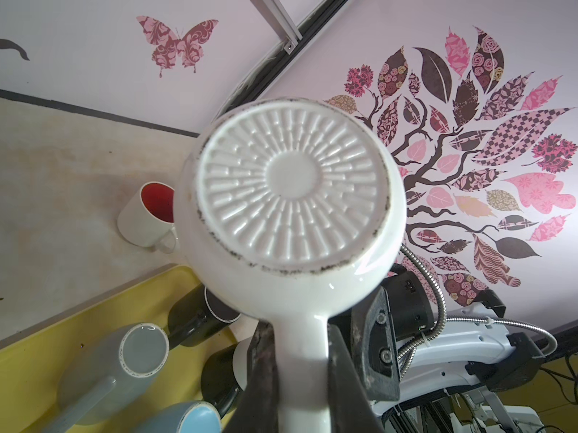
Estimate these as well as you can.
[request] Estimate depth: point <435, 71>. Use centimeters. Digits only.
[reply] 62.7
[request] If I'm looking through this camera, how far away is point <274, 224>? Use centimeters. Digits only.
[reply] 7.8
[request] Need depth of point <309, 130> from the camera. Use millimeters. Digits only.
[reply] 96
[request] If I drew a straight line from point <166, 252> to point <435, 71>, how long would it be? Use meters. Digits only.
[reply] 0.779
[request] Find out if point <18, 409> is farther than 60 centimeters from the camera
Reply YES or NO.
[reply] NO
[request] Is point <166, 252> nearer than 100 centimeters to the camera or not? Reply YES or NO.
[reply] YES
